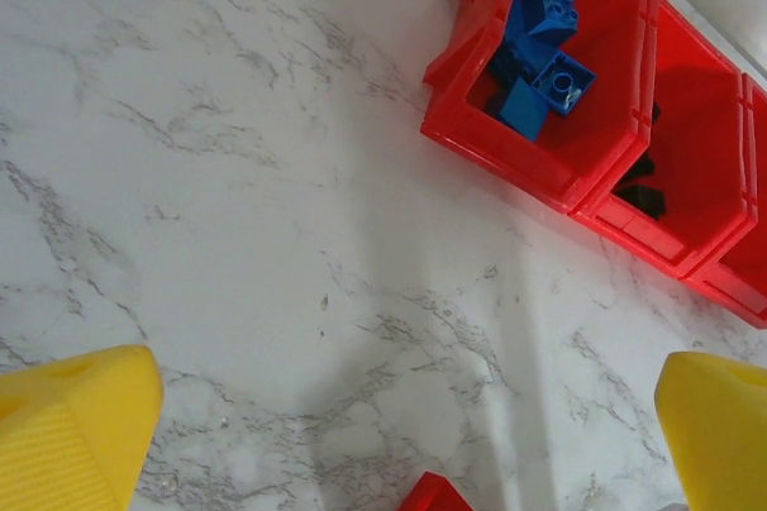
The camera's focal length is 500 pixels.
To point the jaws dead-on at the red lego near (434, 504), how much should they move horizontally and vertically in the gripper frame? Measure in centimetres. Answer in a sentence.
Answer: To center the red lego near (434, 504) on the tool axis, the gripper moves 1.3 cm to the right and 17.3 cm down.
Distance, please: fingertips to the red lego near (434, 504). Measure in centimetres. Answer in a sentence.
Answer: From the fingertips, the distance to the red lego near (434, 504) comes to 19.0 cm.
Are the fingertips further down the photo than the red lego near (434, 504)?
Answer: No.
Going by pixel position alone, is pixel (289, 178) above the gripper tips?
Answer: Yes.
